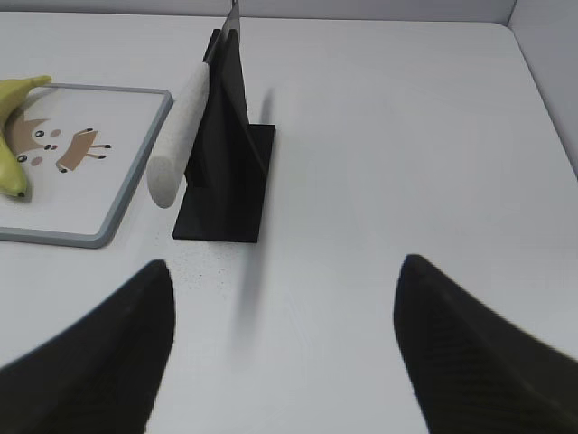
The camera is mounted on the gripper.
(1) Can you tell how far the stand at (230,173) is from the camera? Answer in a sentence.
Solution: The camera depth at the stand at (230,173) is 0.424 meters.
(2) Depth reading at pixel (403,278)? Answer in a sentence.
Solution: The camera is separated from pixel (403,278) by 0.114 meters.
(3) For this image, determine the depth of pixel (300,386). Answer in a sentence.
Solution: The depth of pixel (300,386) is 0.326 meters.
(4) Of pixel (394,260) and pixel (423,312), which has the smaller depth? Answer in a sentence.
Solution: Comparing pixel (394,260) and pixel (423,312), the smaller distance from the camera belongs to pixel (423,312).
